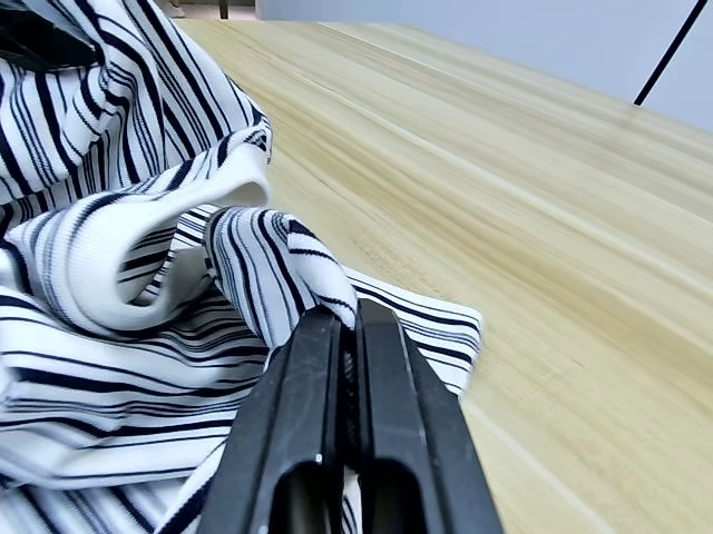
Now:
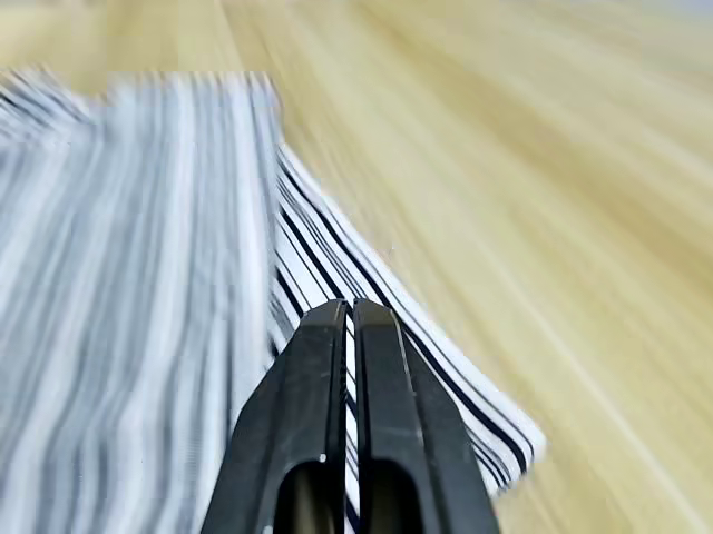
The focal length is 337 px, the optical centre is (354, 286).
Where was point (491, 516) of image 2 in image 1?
on the gripper
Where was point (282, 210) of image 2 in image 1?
moved
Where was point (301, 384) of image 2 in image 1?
on the gripper
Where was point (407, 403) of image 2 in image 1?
on the gripper
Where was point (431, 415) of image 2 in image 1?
on the gripper
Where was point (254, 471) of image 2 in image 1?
on the gripper
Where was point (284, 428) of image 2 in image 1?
on the gripper
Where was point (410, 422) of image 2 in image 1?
on the gripper
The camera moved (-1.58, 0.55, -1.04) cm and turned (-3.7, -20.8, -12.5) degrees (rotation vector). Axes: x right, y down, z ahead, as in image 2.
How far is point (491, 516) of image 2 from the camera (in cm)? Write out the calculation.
Match in image 1: it moves with the camera, so can't triangulate
Depth ≈ 4.8 cm
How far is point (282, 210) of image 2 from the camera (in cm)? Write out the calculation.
Match in image 1: it moved, so can't triangulate
Depth ≈ 20.5 cm
